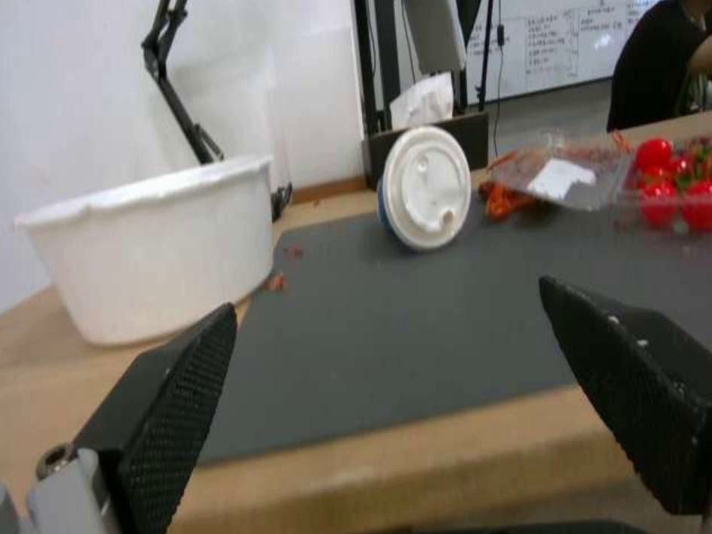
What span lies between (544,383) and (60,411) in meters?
0.320

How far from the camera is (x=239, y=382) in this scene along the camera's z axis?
24.3 cm

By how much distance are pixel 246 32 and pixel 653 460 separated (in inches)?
30.64

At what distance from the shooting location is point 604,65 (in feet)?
8.322

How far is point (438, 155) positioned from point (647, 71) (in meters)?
1.894

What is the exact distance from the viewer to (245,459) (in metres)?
0.190

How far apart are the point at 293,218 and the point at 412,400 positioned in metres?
0.463

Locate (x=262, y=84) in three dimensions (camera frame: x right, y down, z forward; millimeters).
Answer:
(-186, -273, 727)

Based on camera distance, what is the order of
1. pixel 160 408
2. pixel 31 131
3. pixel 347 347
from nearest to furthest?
pixel 160 408
pixel 347 347
pixel 31 131

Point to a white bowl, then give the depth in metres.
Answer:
(156,244), 0.284 metres

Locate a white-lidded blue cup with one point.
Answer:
(426,187)

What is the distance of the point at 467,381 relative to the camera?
0.203 meters

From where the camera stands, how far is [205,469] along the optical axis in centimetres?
18.9

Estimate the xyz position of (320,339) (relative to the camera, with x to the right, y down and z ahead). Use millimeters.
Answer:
(-26, 40, 271)

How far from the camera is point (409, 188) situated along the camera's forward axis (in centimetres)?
34.8

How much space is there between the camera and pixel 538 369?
7.86 inches

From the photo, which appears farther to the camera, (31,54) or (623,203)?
(31,54)

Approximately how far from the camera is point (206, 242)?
1.004 feet

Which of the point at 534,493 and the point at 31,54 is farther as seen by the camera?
the point at 31,54
